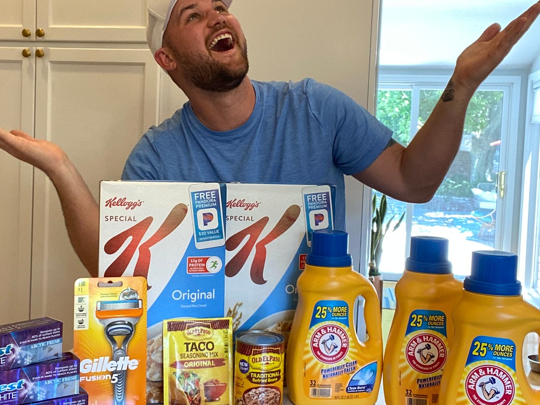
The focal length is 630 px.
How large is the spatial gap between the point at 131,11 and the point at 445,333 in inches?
58.8

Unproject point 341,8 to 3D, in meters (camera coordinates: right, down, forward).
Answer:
(0.21, -0.59, 1.89)

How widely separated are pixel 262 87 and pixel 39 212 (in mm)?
964

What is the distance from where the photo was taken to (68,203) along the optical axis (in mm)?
1134

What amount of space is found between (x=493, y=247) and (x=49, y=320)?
6889 millimetres

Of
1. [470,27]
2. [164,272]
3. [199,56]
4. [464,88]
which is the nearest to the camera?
[164,272]

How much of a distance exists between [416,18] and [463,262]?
307cm

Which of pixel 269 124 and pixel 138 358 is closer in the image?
pixel 138 358

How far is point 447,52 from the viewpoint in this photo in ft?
21.3

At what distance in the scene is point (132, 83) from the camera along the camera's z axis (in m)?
1.98

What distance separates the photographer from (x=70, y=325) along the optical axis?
198 cm

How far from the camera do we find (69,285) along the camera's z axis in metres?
2.06

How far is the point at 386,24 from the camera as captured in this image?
5762mm

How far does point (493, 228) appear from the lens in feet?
23.3

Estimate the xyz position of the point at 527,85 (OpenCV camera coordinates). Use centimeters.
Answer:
(276, -126, 681)

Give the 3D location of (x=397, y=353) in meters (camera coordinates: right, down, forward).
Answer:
(0.18, 0.22, 0.90)

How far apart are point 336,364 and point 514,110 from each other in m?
6.63

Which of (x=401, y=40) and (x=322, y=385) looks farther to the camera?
(x=401, y=40)

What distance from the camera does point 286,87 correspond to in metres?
1.54

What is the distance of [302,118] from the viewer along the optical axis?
1481 millimetres

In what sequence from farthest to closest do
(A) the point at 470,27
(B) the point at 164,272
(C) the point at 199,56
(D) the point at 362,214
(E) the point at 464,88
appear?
(A) the point at 470,27, (D) the point at 362,214, (C) the point at 199,56, (E) the point at 464,88, (B) the point at 164,272

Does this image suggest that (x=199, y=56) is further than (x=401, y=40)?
No

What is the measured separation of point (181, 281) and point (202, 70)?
0.63 m
